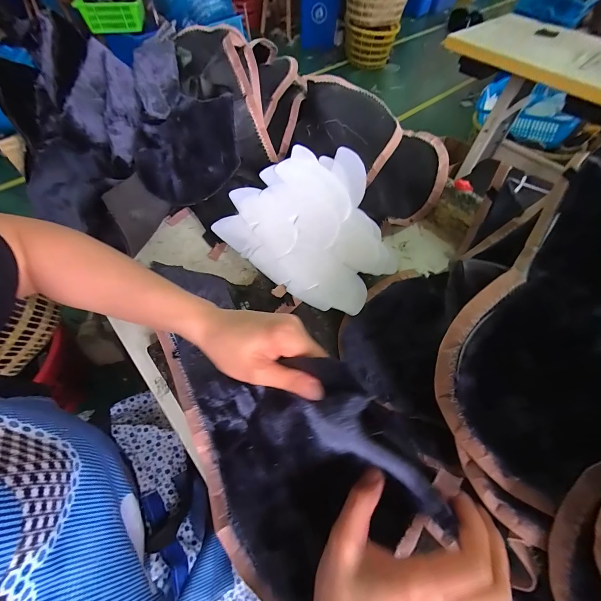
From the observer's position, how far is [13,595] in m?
0.156

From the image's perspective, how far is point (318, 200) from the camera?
19.82 inches

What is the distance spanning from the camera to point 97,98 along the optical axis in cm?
55.0

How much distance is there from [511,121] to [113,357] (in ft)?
6.767

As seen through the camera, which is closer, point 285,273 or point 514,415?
point 514,415

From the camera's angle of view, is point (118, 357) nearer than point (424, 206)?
No

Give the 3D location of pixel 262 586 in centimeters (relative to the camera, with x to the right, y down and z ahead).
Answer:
(-3.3, 24.6, 25.8)

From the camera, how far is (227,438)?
0.974 feet

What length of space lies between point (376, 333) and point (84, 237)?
0.339m

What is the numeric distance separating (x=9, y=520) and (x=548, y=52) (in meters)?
1.884

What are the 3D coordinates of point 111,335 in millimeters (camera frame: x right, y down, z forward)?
(-666, 123, 1059)

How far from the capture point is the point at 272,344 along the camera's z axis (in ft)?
0.834

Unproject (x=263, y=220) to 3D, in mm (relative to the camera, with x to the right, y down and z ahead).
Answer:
(-60, -130, 486)

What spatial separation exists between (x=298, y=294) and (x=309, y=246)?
8.7cm

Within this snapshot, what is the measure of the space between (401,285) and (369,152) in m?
0.285

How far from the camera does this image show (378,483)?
0.246 m

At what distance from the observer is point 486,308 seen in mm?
268

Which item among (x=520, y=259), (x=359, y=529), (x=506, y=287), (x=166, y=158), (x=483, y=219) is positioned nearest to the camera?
(x=359, y=529)

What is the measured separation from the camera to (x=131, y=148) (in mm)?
512

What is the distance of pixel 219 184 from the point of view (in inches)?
20.40

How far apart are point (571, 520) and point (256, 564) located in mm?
250

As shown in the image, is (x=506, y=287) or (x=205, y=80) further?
(x=205, y=80)

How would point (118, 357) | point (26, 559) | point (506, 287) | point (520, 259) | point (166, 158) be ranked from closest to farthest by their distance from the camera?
point (26, 559) → point (506, 287) → point (520, 259) → point (166, 158) → point (118, 357)
